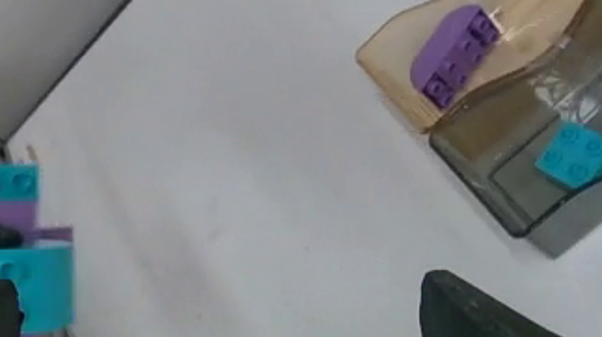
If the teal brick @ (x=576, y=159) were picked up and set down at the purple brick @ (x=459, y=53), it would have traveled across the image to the left.
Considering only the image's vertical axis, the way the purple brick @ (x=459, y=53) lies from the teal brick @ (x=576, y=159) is up.
